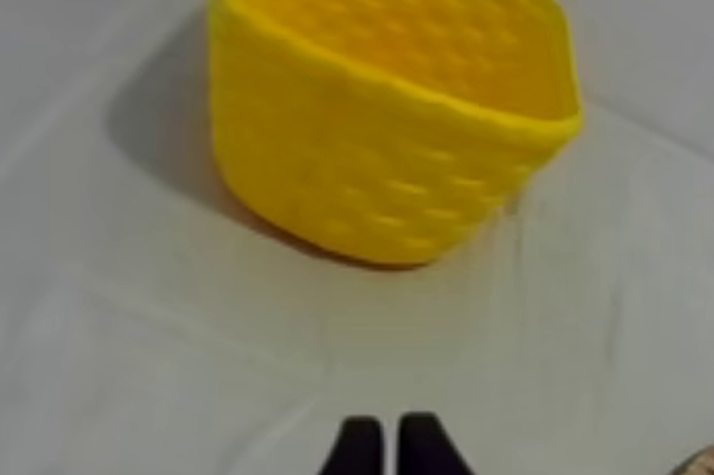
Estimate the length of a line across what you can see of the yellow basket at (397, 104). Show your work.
Real size: about 17.4 cm
Edge pixels: (213, 8), (534, 169)
Size in pixels = sqrt((534 - 213)^2 + (169 - 8)^2) = 359 px
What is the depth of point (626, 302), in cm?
49.9
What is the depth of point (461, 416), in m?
0.386
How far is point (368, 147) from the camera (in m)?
0.367
